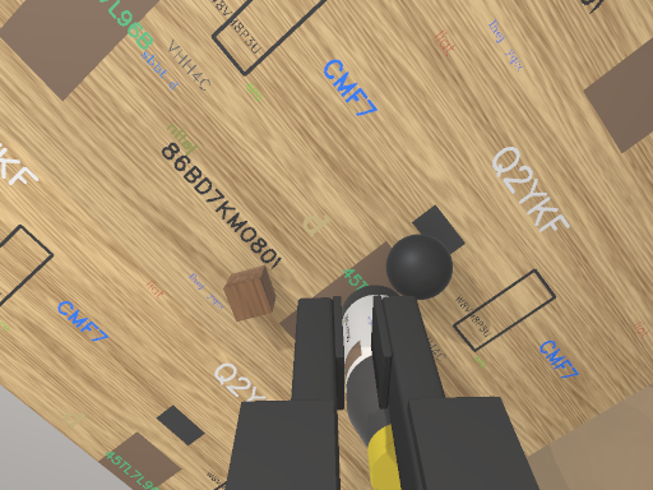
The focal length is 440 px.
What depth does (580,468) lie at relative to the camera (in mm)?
636

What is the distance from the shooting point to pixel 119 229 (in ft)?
0.928

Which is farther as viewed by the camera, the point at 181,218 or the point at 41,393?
the point at 41,393

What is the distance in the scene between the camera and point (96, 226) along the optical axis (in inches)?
11.11

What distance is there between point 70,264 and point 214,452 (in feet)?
0.570

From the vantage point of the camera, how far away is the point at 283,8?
242mm

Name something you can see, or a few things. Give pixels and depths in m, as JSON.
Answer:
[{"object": "cube", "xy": [250, 294], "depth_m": 0.271}, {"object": "ball", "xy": [418, 267], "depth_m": 0.250}]

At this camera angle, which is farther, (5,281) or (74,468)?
(74,468)

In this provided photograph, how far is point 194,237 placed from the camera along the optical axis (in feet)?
0.934

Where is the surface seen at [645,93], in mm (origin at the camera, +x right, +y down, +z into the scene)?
(184, -87, 256)

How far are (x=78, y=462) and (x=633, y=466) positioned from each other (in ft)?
4.285

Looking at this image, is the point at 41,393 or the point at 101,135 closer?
the point at 101,135

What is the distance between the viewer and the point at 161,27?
0.246 meters

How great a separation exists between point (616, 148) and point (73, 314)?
1.191 ft

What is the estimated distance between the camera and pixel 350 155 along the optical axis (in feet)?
0.878

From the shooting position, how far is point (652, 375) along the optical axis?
1.041 ft

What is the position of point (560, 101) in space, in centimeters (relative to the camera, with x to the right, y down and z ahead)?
(13.6, -8.3, 25.8)

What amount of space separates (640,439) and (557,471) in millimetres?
121
